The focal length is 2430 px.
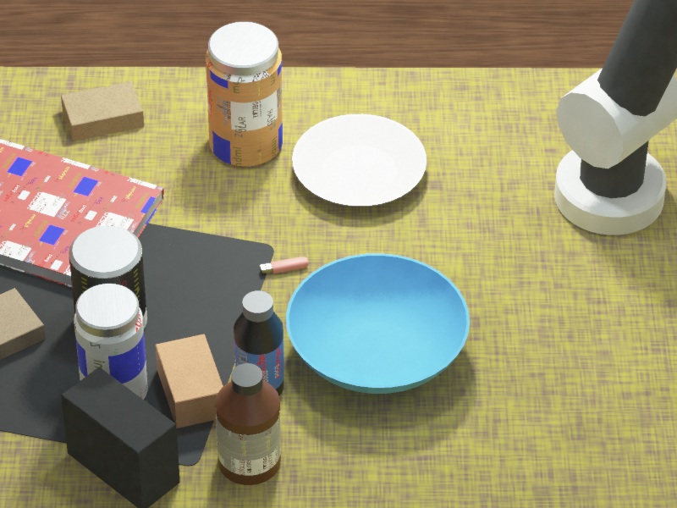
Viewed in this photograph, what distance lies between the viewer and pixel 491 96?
2.78 metres

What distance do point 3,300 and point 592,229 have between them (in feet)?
2.08

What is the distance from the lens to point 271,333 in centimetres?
239.1

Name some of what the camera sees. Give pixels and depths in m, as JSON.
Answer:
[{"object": "bottle", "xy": [248, 427], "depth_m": 2.316}]

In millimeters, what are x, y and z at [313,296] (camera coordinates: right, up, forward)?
(-26, -44, 2514)

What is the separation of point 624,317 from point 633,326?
1.6cm

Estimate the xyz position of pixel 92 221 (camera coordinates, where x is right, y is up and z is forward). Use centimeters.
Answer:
(-26.4, 3.5, 260.7)

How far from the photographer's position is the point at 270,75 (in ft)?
8.56

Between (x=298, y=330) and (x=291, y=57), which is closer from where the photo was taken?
(x=298, y=330)

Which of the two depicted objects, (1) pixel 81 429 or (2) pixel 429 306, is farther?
(2) pixel 429 306

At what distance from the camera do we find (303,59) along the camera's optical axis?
3963 millimetres

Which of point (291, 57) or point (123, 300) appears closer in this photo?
point (123, 300)

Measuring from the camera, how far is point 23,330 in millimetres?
2487

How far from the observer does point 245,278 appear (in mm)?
2573

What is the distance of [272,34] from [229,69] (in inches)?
2.66

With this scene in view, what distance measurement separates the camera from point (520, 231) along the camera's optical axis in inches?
103.42

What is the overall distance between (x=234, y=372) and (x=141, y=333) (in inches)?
4.93

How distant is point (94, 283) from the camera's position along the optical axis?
95.76 inches
